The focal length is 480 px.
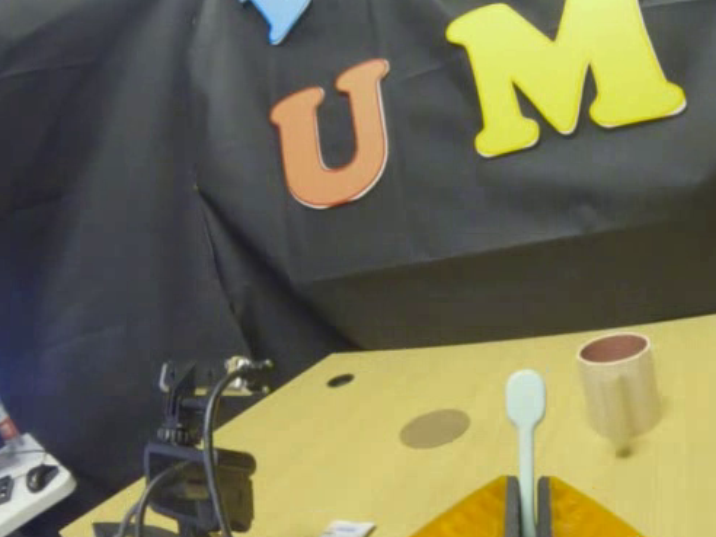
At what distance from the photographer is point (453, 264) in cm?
81.5

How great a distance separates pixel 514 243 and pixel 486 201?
0.095 metres

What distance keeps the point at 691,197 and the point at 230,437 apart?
2.736 ft

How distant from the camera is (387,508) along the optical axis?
0.399 metres

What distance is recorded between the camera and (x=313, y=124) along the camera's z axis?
0.968m

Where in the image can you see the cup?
(619, 384)

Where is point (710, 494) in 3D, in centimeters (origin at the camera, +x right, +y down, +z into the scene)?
(25.2, 20.4, 24.1)

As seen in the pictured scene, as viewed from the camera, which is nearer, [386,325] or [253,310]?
[386,325]

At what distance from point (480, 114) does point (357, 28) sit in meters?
0.375

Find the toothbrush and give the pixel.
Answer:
[524,428]

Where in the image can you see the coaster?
(435, 428)

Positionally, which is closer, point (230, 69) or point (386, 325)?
point (386, 325)

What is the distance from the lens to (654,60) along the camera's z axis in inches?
20.82

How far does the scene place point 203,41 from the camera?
1.128 meters

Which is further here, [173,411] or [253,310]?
[253,310]

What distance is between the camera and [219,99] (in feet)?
3.634

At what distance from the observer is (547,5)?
61.4 cm

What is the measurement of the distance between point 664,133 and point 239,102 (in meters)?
0.956

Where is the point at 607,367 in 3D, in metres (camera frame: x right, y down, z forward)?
(0.214, 0.101, 0.357)

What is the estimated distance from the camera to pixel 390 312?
0.929m
